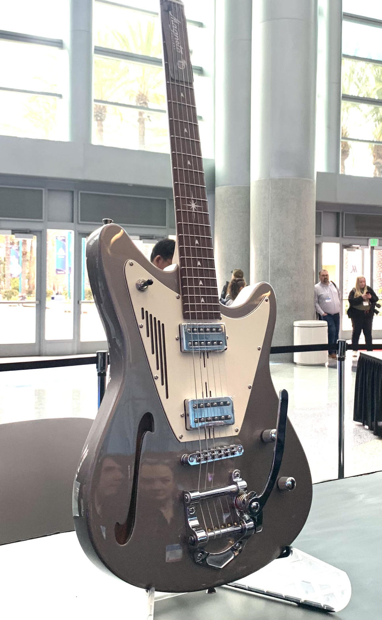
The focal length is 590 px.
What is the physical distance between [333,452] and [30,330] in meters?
7.32

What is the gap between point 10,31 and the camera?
34.9 ft

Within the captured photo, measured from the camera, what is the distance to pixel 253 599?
64.7 inches

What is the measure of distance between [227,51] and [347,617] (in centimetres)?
1156

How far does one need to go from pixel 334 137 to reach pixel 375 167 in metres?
1.77

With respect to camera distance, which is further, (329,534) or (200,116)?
(200,116)

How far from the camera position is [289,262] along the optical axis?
10352mm

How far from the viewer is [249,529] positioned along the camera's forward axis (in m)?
1.48

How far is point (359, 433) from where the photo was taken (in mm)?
5281

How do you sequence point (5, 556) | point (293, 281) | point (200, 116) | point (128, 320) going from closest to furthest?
point (128, 320) < point (5, 556) < point (293, 281) < point (200, 116)

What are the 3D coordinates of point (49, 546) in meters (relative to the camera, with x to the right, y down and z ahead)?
(-0.46, 0.77, 1.91)

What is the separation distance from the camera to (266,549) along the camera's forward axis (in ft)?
5.10

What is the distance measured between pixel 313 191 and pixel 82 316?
4.86 m

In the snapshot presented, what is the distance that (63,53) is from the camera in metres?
10.8

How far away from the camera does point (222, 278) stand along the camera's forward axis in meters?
11.8

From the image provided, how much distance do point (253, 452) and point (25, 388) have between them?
6.68 m

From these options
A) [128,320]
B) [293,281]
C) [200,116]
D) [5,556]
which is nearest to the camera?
[128,320]

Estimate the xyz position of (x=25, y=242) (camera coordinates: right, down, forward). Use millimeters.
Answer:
(-2982, -1214, 10562)

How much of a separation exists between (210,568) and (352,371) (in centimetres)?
805

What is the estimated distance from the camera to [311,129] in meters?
10.4

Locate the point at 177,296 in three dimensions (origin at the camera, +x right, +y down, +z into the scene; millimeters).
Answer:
(-36, -36, 1531)

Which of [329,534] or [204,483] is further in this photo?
[329,534]
